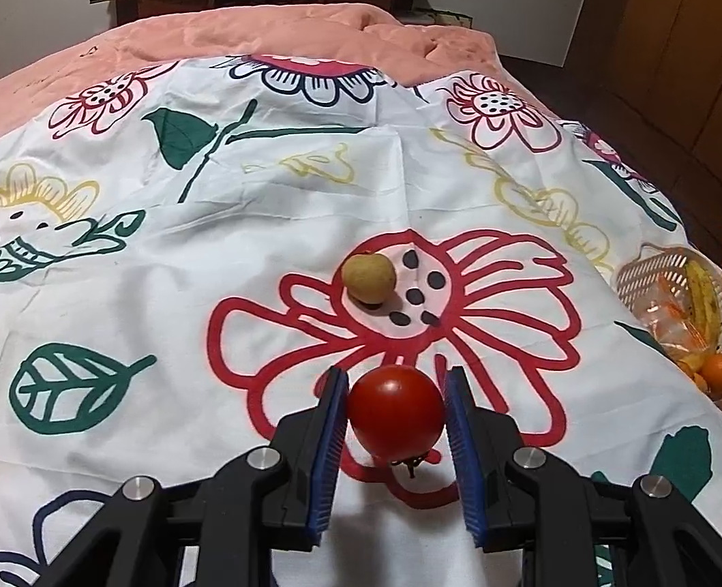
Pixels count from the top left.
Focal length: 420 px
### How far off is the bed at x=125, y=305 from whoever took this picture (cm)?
17.5 cm

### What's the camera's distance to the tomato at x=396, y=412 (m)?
0.114 m

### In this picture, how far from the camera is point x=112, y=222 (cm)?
23.1 cm

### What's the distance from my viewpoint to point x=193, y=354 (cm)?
17.1 cm

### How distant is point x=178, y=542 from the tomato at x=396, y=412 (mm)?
68 mm

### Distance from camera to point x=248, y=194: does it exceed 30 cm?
No

